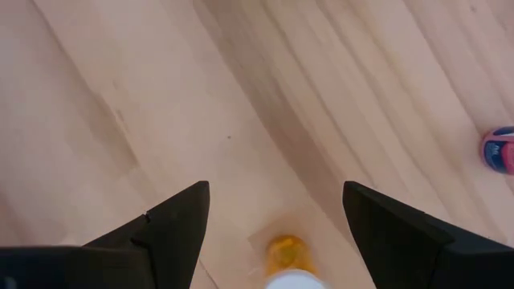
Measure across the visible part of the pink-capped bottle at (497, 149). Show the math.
Real span ≈ 3.3 cm
Edge pixels: (497, 128), (497, 171)
Apparent span = 171 − 128 = 43 px
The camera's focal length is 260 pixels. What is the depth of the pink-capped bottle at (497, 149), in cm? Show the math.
Distance from the camera = focal length × real span ÷ apparent span = 260 × 3.3 ÷ 43 = 20.0 cm
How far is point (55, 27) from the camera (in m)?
0.225
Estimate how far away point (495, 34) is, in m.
0.205
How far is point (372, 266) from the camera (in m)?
0.087
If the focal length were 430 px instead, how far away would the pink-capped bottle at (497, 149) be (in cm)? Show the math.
Distance from the camera = focal length × real span ÷ apparent span = 430 × 3.3 ÷ 43 = 33.0 cm
